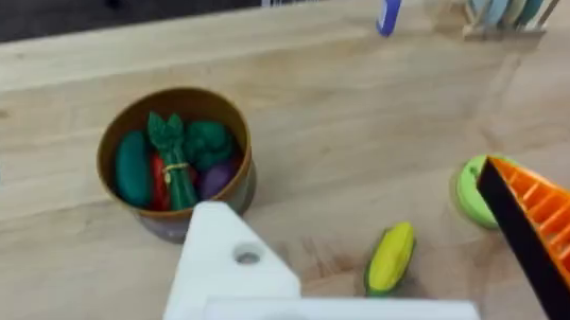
Has the corn vegetable near [390, 258] got more than 670 mm of space between it and the camera? Answer yes or no. no
Nearer to camera: the surface at [307, 130], or the bucket near [175, 158]? the bucket near [175, 158]
Relative to the camera, is the surface at [352, 76] nearer than the surface at [496, 242]? Answer yes or no. no
Depth to the surface at [154, 176], please. 401 mm
Can you tell how far the surface at [52, 5] is from the camera? 2069 mm
